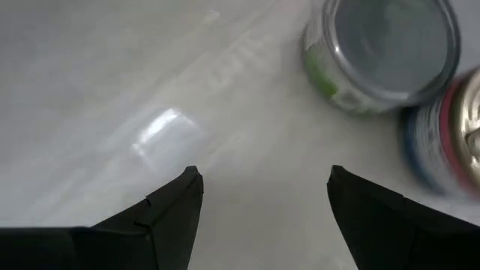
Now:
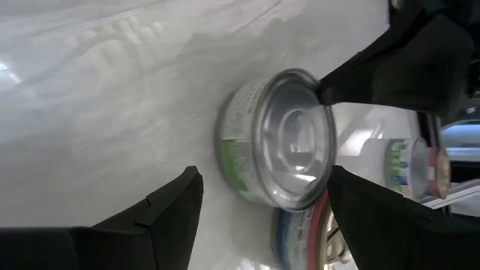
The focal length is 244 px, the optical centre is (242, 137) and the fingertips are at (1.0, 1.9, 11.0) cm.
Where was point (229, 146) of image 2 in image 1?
[311, 54]
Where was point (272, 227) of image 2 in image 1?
[398, 139]
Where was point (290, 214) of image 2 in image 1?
[415, 119]
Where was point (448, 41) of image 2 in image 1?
out of view
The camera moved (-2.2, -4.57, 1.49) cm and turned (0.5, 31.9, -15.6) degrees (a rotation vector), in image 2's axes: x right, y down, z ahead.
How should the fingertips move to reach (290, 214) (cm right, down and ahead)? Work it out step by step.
In image 1: (415, 119)
Lens distortion: small
Corrected for the turn = (415, 119) rotated by (-0.5, -31.9, 15.6) degrees = (257, 146)
Shift in y = 146 − 214 = -68 px
Pixels from centre = 146 − 137 = 9 px
Depth = (focal length × move down − pixels from centre × move ahead) / shift = (244 × (-4.57) − 9 × 1.49) / (-68) = (-1115.08 − 13.41) / (-68) = -1128.49 / (-68) = 16.6 cm
Right of the camera = (x − centre x) × depth / focal length = (290 − 242) × 16.6 / 244 = 3.3 cm
Down from the camera = (y − centre y) × depth / focal length = (214 − 137) × 16.6 / 244 = 5.2 cm
From the fingertips = (right, down, depth) − fingertips = (3.3, 5.2, 16.6) − (1.0, 1.9, 11.0) = (2.3, 3.3, 5.6) cm
Would closing now pinch that exact spot? no
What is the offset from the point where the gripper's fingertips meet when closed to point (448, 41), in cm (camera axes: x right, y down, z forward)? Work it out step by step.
In image 1: out of view, so can't triangulate
Estimated depth ≈ 12.2 cm
Right of the camera ≈ 10.5 cm
Down from the camera ≈ -4.8 cm
From the fingertips = (right, down, depth) − fingertips = (10.5, -4.8, 12.2) − (1.0, 1.9, 11.0) = (9.5, -6.7, 1.2) cm
Would closing now pinch that exact spot? no
